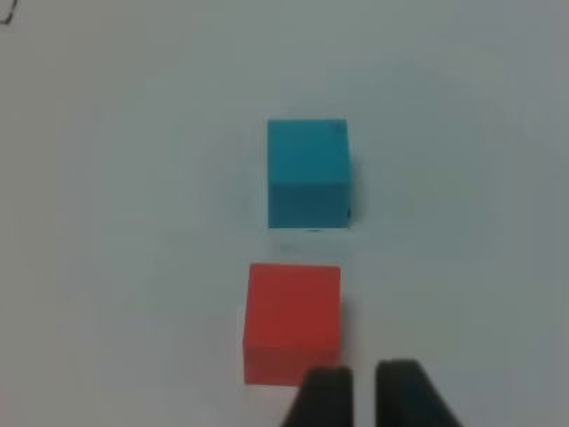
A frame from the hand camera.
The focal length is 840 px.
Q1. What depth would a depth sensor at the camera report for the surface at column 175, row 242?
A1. 44 cm

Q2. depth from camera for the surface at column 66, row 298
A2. 41 cm

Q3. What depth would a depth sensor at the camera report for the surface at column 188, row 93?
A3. 50 cm

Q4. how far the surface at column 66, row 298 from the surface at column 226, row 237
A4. 8 cm

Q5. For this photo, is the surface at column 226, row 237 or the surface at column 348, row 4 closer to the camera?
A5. the surface at column 226, row 237

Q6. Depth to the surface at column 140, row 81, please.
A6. 51 cm

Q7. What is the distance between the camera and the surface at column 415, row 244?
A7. 44 cm

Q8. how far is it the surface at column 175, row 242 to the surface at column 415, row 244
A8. 12 cm

